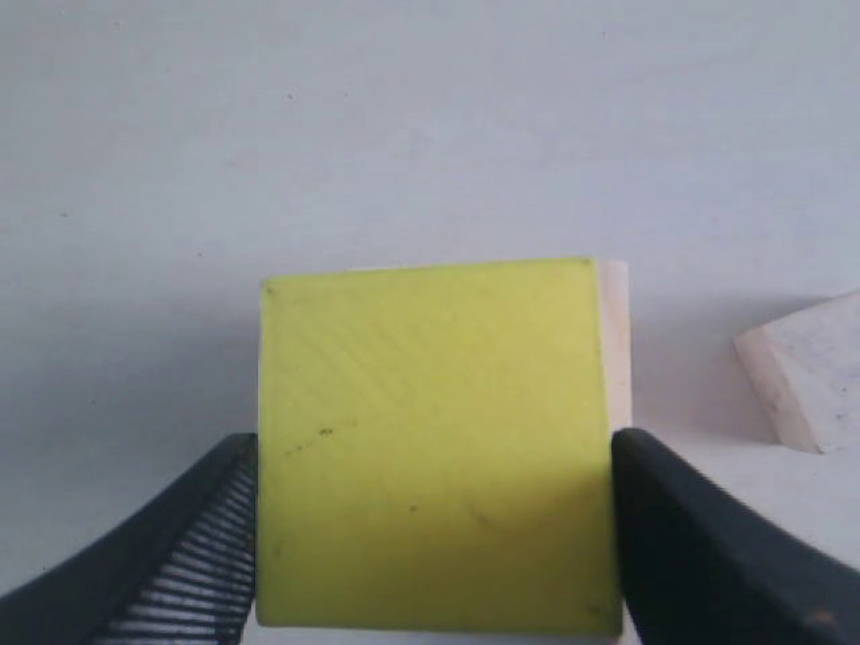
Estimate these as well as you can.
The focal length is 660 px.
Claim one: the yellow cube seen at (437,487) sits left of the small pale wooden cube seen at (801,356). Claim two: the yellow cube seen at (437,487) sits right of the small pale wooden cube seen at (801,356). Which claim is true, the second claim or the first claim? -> The first claim
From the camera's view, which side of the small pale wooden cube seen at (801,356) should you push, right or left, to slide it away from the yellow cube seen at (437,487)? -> Left
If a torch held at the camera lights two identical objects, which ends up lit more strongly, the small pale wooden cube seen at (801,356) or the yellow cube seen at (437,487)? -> The yellow cube
